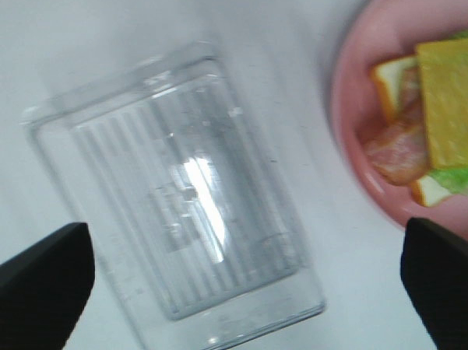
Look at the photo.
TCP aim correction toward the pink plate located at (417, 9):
right 12.9 cm and up 6.5 cm
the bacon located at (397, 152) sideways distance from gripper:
right 10.8 cm
